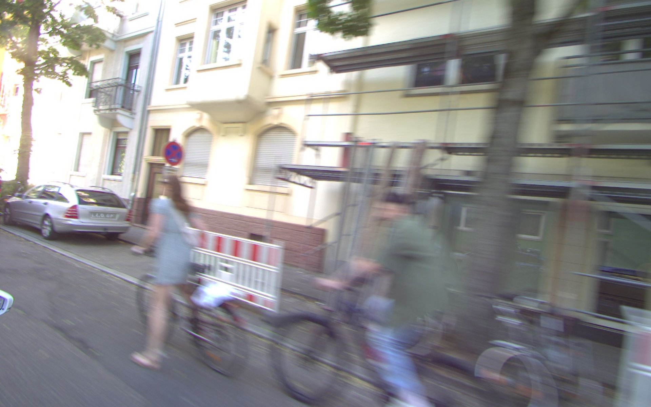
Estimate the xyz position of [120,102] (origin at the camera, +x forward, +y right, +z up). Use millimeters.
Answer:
(14617, -9002, 4641)

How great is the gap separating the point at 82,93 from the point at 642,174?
20.7 meters

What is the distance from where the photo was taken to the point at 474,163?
687 centimetres

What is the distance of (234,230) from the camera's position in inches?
397

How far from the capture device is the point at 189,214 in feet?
10.8

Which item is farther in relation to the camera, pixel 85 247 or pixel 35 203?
pixel 35 203

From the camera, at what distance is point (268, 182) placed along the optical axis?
991 cm

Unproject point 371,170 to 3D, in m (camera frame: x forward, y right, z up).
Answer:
(5.94, 0.79, 0.72)

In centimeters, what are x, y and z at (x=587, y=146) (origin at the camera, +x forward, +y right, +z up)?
(504, 392, 96)

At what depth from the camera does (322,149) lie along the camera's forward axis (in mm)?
8797

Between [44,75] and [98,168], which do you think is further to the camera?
[98,168]

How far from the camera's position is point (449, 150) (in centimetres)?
633

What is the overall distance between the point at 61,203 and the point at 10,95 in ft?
66.1

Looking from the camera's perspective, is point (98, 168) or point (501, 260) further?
point (98, 168)

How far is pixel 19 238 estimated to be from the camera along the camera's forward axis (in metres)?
8.45

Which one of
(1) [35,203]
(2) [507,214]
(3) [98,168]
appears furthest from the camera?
(3) [98,168]

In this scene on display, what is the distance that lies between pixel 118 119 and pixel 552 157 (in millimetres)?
14453

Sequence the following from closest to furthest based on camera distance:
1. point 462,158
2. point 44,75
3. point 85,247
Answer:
point 462,158 < point 85,247 < point 44,75

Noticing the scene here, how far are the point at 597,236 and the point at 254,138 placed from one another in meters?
8.57

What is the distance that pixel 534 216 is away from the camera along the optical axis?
6411 mm

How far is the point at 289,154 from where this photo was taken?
377 inches

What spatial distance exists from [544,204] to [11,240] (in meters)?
11.8

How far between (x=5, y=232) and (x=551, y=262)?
43.0ft
